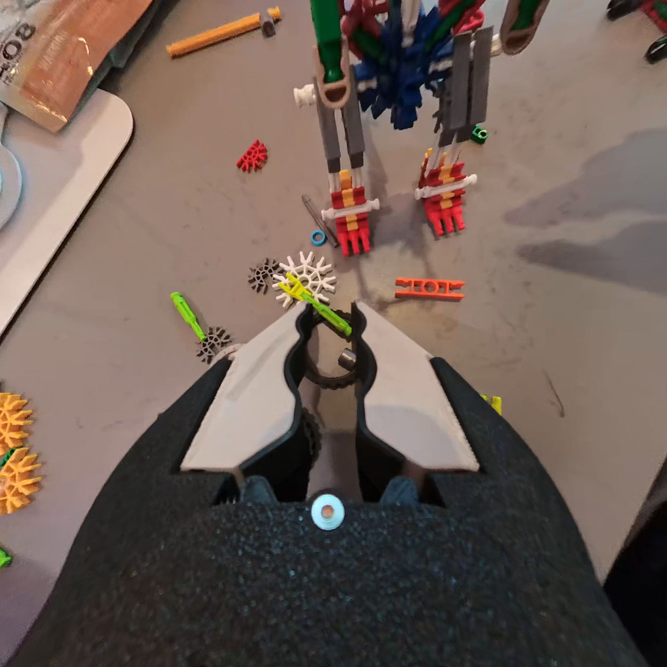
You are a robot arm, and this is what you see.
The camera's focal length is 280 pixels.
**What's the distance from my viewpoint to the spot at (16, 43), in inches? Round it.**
Roughly 8 in

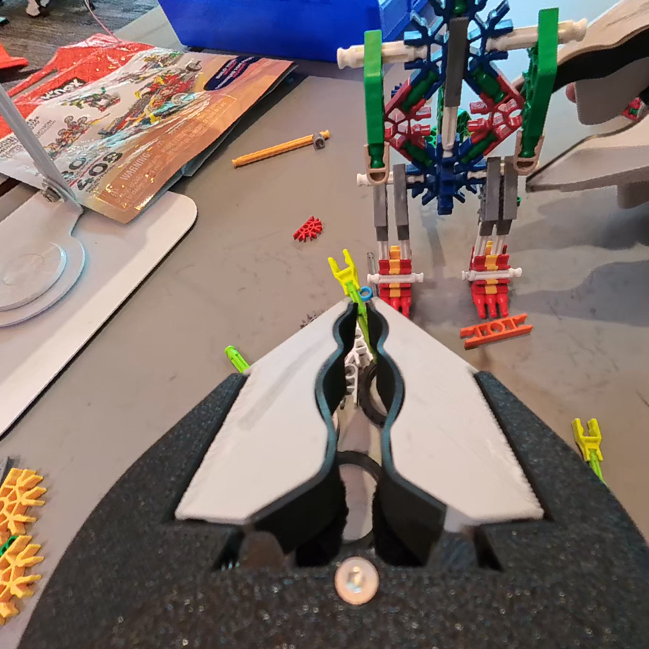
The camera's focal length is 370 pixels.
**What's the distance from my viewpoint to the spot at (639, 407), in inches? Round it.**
Roughly 6 in

